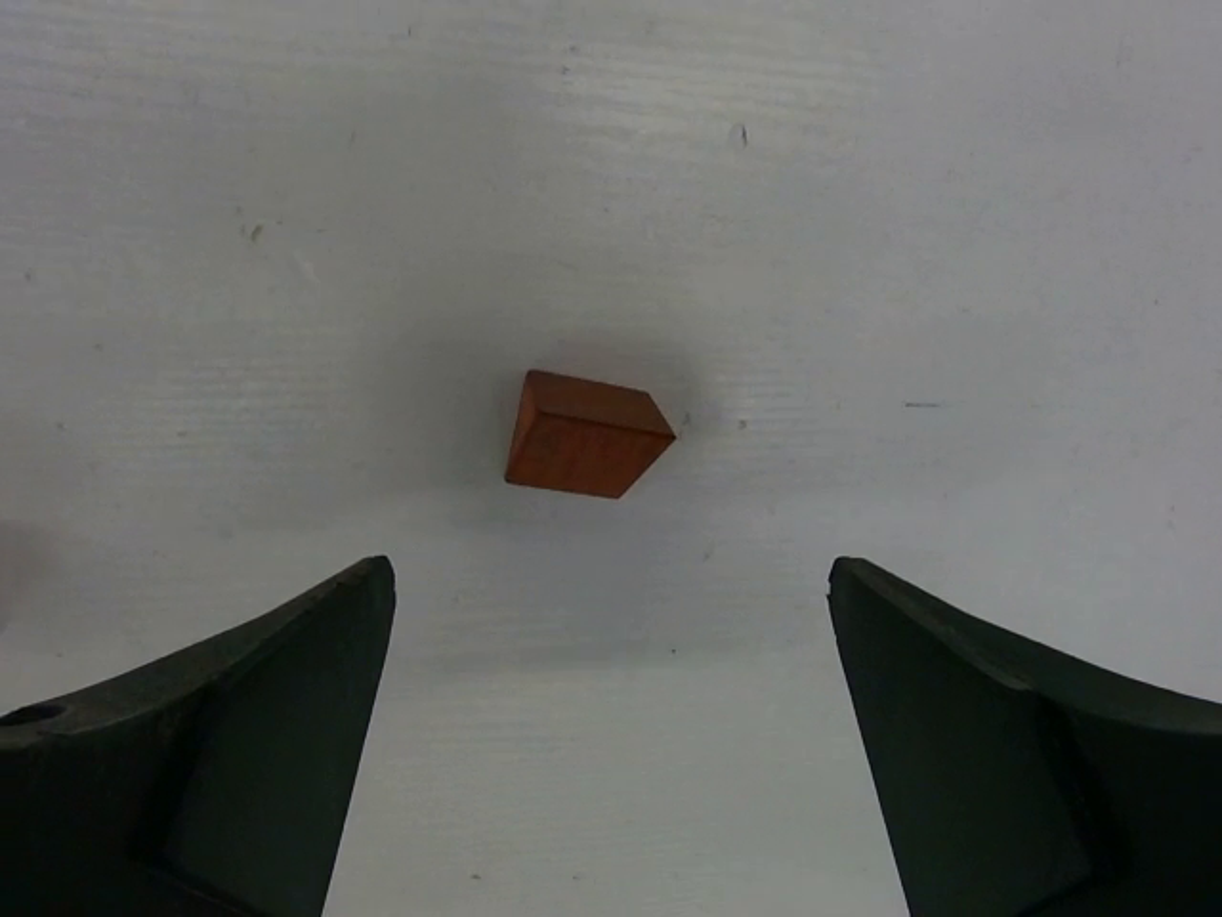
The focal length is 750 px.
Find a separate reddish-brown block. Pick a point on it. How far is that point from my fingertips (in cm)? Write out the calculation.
Where the fingertips would meet: pixel (619, 561), depth ≈ 14.9 cm
Separate reddish-brown block: pixel (583, 432), depth ≈ 15.1 cm
Ahead = object depth - fingertip depth = 15.1 - 14.9 = 0.2 cm
Right of the fingertips ≈ -0.7 cm
Down from the fingertips ≈ -2.5 cm
Distance = √(ahead² + right² + down²) = √(0.2² + (-0.7)² + (-2.5)²) = 2.6 cm
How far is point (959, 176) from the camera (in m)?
0.166
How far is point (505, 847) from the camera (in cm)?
22.9
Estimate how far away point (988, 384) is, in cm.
19.0
